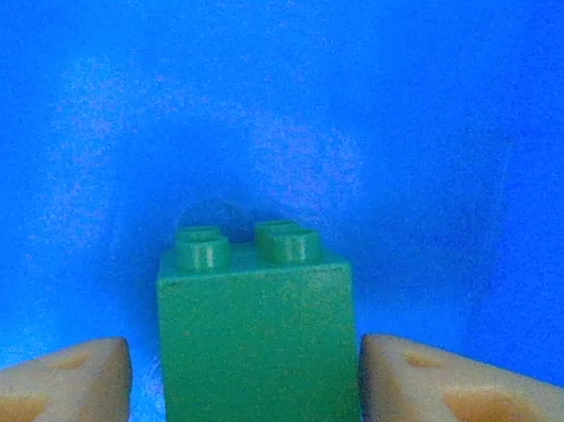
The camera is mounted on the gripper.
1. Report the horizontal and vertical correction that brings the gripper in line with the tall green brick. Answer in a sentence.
Shift it 0.2 cm to the right and 1.3 cm up.
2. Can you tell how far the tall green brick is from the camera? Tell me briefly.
Depth: 8.5 cm.
